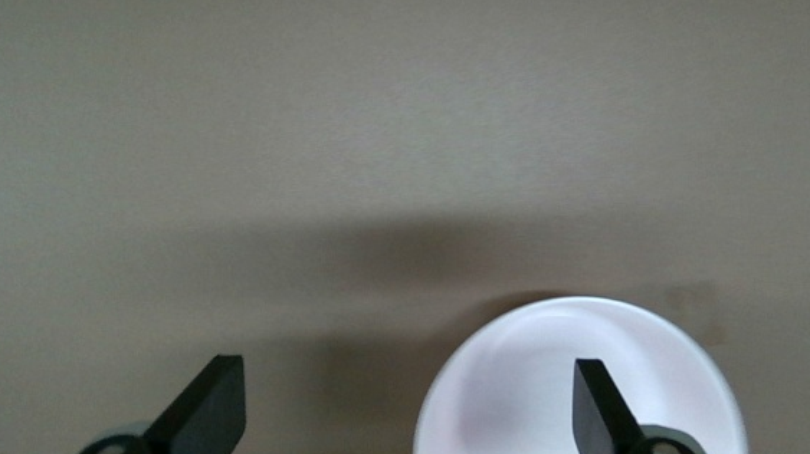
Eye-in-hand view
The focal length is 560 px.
(1) does the gripper need to shift right to line up with the white bowl near [494, 428]
Solution: Yes
(2) How far does the arm still need to advance before the fingertips are even with the white bowl near [494, 428]?
Solution: About 76 mm along the axis.
